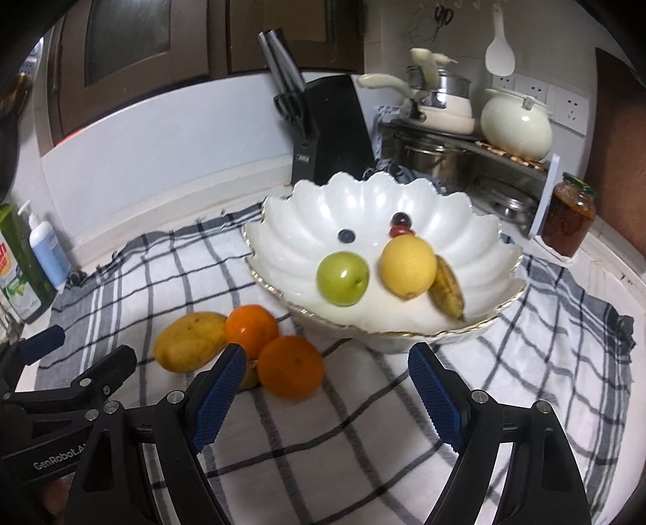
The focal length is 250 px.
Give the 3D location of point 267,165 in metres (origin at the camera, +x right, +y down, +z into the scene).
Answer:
(-0.123, -0.231, 0.468)

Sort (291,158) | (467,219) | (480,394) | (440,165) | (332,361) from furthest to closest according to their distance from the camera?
(291,158) > (440,165) > (467,219) > (332,361) > (480,394)

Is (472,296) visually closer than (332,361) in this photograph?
No

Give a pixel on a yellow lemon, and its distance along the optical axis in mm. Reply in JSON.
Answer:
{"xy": [408, 267], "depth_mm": 211}

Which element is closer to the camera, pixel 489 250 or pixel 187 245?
pixel 489 250

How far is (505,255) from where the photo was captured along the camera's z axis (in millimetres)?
214

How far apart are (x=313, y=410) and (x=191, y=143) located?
46.3cm

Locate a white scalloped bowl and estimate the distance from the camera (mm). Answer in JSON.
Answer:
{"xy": [481, 226], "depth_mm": 263}

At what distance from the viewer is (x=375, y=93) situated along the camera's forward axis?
0.443 metres

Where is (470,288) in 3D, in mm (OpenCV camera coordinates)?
(154, 12, 235)

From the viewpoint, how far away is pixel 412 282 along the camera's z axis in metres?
0.211

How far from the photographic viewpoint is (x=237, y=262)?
0.991 ft

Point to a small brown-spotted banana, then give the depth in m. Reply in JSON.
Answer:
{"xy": [446, 287], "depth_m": 0.207}

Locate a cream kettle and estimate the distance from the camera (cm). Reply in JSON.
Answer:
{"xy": [514, 124], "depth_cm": 28.4}

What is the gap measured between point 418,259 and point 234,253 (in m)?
0.232

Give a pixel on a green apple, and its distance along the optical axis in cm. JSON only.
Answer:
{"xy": [342, 278], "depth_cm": 20.9}

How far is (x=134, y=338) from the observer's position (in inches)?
8.21

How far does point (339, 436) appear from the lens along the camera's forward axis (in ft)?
0.494

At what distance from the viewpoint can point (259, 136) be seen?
16.81 inches

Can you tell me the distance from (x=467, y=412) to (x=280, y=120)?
0.534m

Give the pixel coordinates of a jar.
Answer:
(567, 220)

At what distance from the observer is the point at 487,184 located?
0.415m

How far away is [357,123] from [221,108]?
257mm
